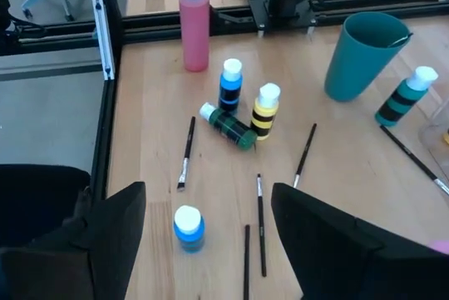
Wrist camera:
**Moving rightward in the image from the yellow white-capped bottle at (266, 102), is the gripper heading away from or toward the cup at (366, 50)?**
toward

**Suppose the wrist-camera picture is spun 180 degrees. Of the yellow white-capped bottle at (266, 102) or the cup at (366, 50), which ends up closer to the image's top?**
the yellow white-capped bottle

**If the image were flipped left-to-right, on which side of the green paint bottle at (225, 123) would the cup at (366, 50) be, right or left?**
left

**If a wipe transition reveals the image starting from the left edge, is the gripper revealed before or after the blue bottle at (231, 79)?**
before

